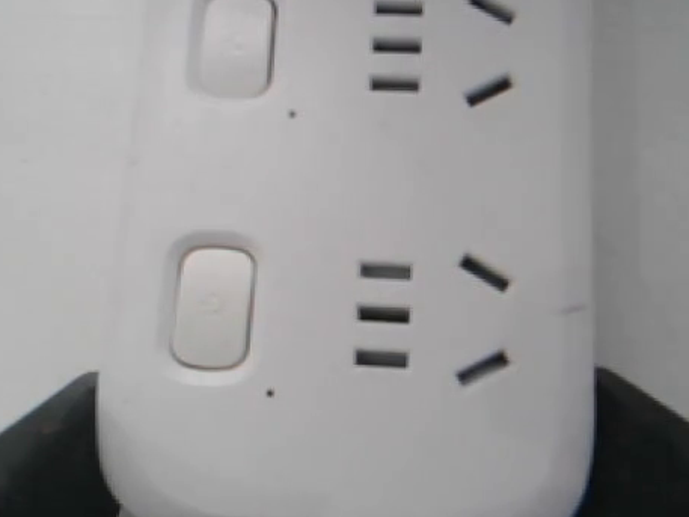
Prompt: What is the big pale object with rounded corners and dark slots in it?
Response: A power strip

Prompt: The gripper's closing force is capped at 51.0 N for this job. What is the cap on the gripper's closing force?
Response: The closing force is capped at 51.0 N.

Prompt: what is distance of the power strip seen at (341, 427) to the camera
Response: 0.097 meters

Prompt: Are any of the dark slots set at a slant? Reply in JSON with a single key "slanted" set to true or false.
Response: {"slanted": true}

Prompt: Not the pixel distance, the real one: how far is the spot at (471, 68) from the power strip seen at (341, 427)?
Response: 0.054 meters

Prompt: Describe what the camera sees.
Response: A white power strip fills most of the view, with rocker-style buttons on the left and groups of dark socket slots on the right. It is set against a plain pale background. Dark, blurry shapes, likely the gripper's fingers, show at the lower left and lower right corners.

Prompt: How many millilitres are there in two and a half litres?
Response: 2500 millilitres

